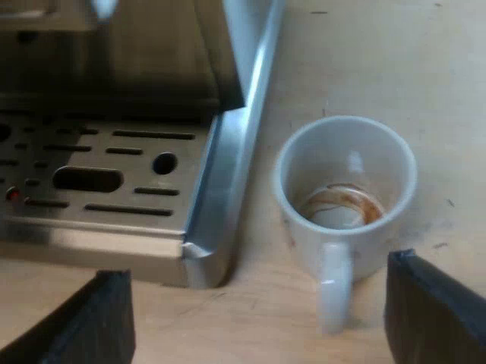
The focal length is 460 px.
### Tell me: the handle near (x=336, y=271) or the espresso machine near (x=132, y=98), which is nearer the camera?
handle

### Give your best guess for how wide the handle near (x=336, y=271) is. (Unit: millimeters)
18

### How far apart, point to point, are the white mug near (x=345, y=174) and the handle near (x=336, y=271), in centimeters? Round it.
10

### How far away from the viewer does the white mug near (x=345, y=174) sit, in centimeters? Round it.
34

